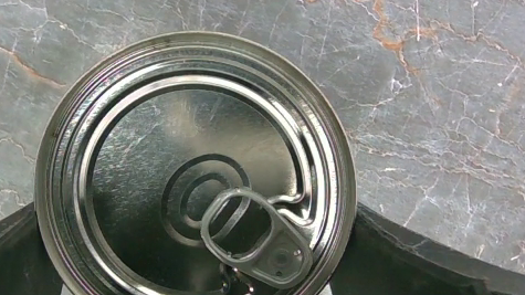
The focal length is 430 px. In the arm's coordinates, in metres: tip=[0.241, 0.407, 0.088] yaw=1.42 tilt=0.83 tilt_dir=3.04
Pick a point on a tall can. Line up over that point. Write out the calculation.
Tall can: at (196, 202)
Where the gripper would land: (194, 202)
Gap right in the image: about 0.002 m
Gap up in the image: about 0.005 m
Image right, in the arm's axes = (cos(yaw), sin(yaw)) = (cos(1.42), sin(1.42)) = (0.150, 0.989)
Image up, in the arm's axes = (-sin(yaw), cos(yaw)) = (-0.989, 0.150)
Move = gap right * image right + gap up * image up = 0.002 * (0.150, 0.989) + 0.005 * (-0.989, 0.150) = (-0.005, 0.003) m
Target = tip + move = (0.241, 0.407) + (-0.005, 0.003) = (0.236, 0.410) m
Length of the move = sqrt((-0.005)^2 + 0.003^2) = 0.006 m
Lined up before moving (within 0.02 m)? 0.006 < 0.02, so yes
